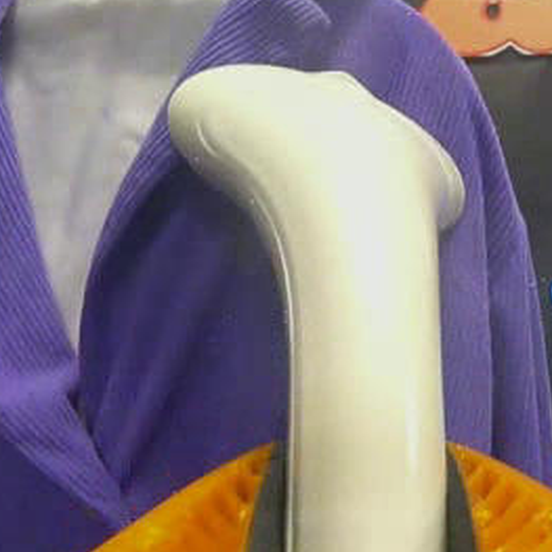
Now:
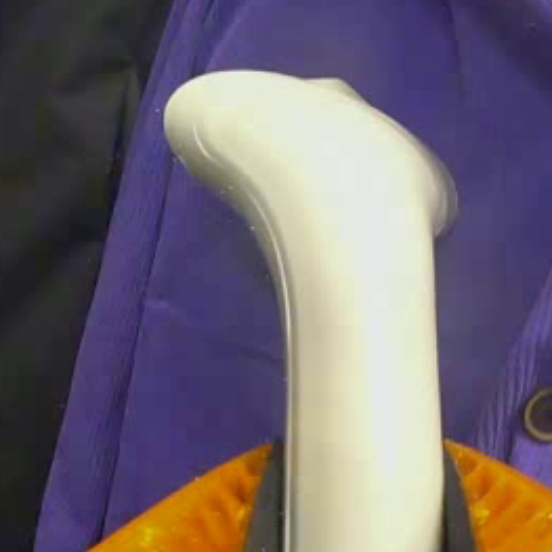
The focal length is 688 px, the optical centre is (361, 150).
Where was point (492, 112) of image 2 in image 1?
out of view
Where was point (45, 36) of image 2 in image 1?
out of view
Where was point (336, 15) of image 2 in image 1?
out of view
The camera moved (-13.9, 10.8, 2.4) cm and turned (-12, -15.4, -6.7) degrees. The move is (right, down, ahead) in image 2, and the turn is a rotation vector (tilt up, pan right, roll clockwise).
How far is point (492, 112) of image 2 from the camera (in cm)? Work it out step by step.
Match in image 1: out of view, so can't triangulate
Estimated depth ≈ 23.9 cm
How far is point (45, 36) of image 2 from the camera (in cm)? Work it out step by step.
Match in image 1: out of view, so can't triangulate
Estimated depth ≈ 73.4 cm
